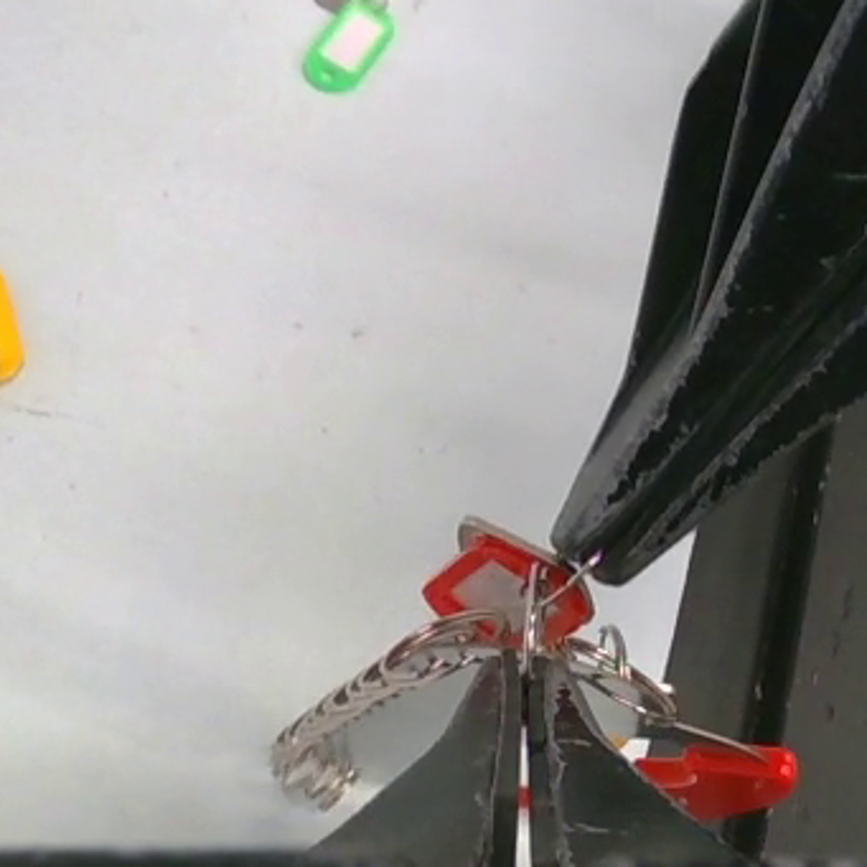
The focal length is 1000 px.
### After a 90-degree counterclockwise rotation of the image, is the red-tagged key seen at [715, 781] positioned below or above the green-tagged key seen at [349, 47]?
Above

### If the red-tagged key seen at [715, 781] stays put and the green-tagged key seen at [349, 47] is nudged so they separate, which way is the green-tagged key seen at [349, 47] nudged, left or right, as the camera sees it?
Left

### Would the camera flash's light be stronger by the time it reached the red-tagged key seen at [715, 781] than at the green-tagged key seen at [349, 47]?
Yes

